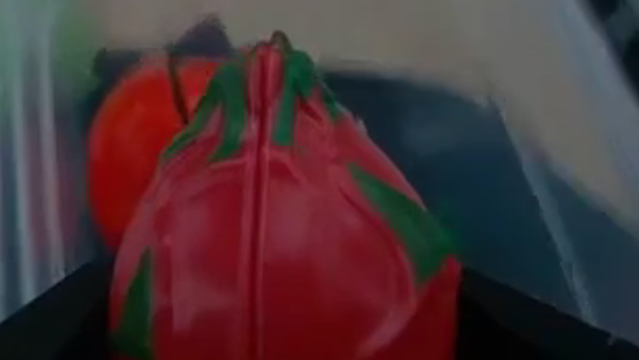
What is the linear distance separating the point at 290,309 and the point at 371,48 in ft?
0.688

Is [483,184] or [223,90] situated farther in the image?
[483,184]

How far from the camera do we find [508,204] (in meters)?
0.239

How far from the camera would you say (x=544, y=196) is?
25.0cm

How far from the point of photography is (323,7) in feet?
0.903

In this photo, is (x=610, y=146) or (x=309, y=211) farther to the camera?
(x=610, y=146)

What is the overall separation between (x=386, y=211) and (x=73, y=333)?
0.039 metres

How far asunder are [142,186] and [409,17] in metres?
0.160

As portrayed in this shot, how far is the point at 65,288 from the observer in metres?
0.087

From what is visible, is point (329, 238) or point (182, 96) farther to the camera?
point (182, 96)

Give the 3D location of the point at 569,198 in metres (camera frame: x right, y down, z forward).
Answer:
(0.086, 0.007, 0.253)

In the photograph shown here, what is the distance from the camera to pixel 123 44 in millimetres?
247

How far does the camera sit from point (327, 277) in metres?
0.073

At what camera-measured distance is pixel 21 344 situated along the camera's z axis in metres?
0.069

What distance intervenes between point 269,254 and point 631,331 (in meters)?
0.193

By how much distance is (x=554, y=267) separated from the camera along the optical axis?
23.4cm

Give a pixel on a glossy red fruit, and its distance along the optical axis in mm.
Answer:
(284,296), 71 mm

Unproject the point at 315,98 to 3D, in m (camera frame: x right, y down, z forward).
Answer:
(-0.001, -0.010, 0.086)
